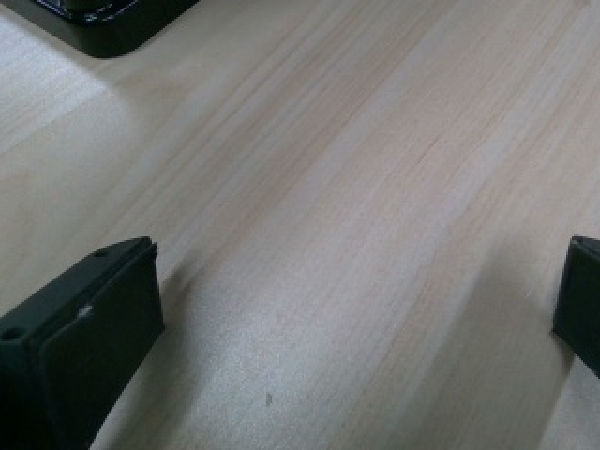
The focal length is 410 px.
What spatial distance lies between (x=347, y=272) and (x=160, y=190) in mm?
57

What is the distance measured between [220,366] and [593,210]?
0.106 meters

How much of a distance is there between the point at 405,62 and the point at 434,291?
0.079 metres

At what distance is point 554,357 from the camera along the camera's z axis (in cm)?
9.1

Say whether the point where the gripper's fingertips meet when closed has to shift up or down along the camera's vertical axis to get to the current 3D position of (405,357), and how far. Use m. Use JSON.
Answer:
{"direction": "down", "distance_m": 0.023}

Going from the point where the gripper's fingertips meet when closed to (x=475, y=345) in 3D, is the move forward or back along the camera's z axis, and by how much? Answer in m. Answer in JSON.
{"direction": "back", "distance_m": 0.019}

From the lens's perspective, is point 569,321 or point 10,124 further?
point 10,124

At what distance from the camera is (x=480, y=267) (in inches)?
4.02

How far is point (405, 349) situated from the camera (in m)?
0.094

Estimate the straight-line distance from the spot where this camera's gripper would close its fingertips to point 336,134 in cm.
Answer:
3.6

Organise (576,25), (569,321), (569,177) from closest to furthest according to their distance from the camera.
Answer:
1. (569,321)
2. (569,177)
3. (576,25)

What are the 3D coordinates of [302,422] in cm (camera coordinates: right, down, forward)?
(0.1, 4.3, 8.8)

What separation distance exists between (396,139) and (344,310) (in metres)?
0.054

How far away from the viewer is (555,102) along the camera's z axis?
0.408ft

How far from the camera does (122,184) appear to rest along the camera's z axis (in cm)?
11.7

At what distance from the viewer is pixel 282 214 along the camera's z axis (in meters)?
0.111

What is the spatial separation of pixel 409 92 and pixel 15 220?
0.120m

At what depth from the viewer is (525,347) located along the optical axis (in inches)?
3.66

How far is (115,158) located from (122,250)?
54mm

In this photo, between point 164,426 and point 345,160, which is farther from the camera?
point 345,160

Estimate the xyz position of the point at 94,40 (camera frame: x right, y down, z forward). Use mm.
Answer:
(-66, -60, 134)

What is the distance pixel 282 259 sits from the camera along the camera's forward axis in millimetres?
105

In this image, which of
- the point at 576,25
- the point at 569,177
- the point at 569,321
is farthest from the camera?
the point at 576,25

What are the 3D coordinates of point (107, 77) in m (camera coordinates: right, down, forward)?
(-0.063, -0.048, 0.135)

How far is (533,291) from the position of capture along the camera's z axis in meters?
0.099

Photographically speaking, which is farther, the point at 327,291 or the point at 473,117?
the point at 473,117

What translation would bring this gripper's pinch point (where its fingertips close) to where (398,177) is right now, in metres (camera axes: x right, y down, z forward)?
(0.013, -0.021, 0.002)
